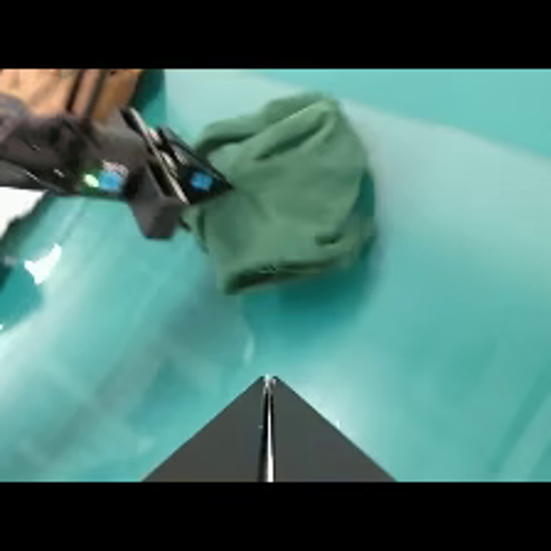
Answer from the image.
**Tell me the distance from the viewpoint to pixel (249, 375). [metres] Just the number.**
0.556

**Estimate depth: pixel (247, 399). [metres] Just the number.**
0.149

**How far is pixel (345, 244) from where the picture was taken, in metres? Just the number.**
0.515

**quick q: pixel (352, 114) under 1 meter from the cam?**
Yes.

